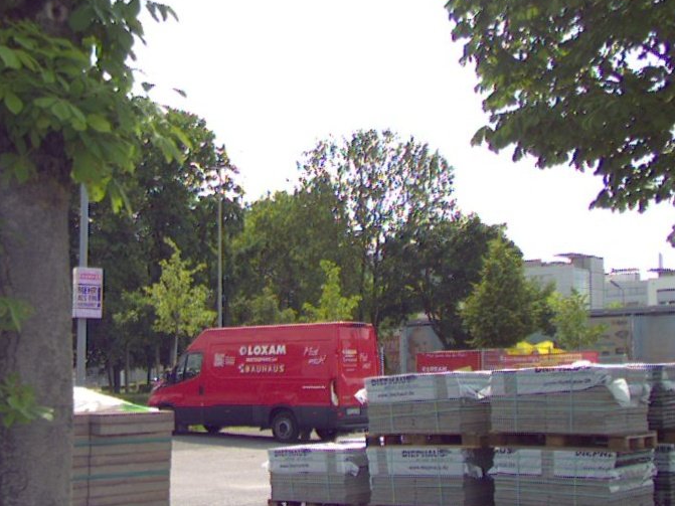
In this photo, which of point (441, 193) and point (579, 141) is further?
point (441, 193)

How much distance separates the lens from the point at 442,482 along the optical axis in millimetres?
9785

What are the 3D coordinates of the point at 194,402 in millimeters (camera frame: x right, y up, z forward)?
(-3399, -3458, 23875)

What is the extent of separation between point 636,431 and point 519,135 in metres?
2.72

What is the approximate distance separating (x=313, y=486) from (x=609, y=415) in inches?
121

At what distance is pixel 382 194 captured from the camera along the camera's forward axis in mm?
72169

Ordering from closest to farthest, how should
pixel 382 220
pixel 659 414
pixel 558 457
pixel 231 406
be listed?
pixel 558 457
pixel 659 414
pixel 231 406
pixel 382 220

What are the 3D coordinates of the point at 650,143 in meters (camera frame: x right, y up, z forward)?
(2.16, 0.73, 8.01)

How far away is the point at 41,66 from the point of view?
246cm

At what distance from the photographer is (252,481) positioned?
46.4 feet

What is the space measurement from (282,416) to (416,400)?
12813 millimetres

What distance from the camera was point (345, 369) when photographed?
22103mm

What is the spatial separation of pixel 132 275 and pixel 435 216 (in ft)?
67.7

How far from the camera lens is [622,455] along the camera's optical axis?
9.60m

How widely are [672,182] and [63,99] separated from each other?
8.12m

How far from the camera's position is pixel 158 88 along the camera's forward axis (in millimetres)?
2611

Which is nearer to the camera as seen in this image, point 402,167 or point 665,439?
point 665,439

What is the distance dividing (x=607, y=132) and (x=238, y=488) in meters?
7.09

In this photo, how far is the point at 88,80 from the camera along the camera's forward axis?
2.54 m

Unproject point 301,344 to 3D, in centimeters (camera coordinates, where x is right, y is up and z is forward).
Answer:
(-81, -194, 2249)

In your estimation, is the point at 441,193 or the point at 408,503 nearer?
the point at 408,503

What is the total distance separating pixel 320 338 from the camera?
22.3 meters

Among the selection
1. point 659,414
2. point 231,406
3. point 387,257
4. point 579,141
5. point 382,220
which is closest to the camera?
point 579,141
